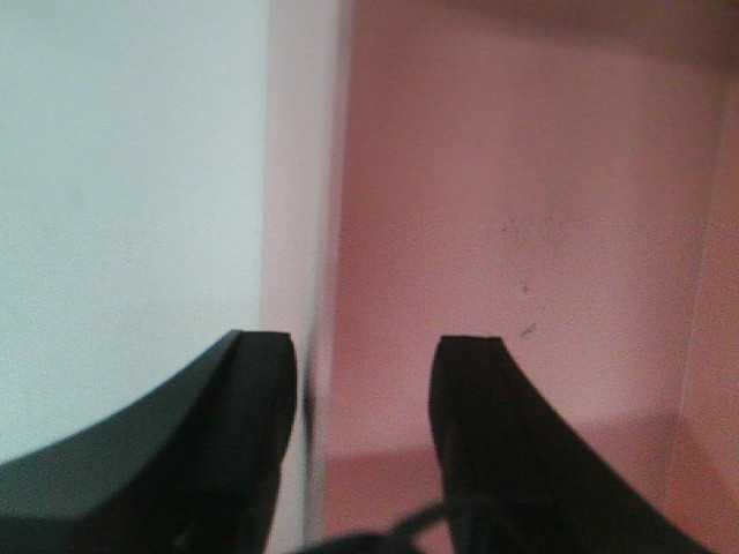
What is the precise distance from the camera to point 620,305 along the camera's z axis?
267 millimetres

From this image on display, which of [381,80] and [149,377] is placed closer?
[381,80]

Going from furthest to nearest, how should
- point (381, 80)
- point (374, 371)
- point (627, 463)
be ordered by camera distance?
point (627, 463), point (374, 371), point (381, 80)

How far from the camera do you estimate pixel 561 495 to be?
0.226 ft

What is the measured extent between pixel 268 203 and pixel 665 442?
0.242 m

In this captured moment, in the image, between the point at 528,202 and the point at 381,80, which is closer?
the point at 381,80

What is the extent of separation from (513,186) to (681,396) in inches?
6.33

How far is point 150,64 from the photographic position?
226mm

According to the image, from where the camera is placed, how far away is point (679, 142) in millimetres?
261

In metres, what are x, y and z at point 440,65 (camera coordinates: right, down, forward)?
(0.030, -0.067, 0.203)

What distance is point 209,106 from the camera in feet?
0.767

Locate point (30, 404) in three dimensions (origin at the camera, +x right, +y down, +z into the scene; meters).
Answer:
(-0.137, 0.064, 0.240)

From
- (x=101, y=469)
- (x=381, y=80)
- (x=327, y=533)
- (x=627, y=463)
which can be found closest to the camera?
(x=101, y=469)

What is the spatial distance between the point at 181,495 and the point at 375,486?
18.6 centimetres

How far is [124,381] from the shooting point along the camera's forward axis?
9.78 inches

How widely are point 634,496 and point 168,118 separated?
0.698 ft

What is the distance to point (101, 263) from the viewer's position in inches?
9.34

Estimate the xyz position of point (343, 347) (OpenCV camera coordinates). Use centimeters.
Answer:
(-0.5, 3.7, 21.9)

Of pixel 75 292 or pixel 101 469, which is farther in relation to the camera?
pixel 75 292

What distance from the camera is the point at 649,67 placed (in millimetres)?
246

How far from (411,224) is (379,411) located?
0.268ft

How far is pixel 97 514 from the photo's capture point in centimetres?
5.4

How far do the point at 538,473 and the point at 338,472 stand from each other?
0.189m
